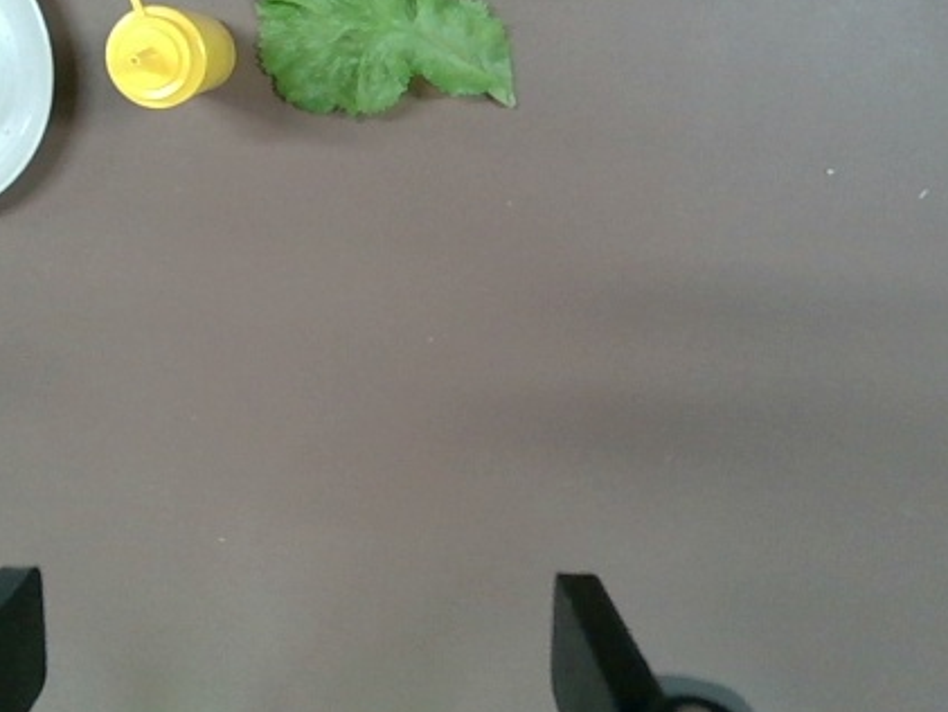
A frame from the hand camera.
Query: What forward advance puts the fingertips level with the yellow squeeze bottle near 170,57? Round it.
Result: 26 centimetres.
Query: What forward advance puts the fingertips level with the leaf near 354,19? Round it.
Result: 39 centimetres.
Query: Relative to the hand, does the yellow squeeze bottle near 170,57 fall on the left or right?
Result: Left.
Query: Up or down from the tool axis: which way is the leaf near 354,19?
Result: Up.
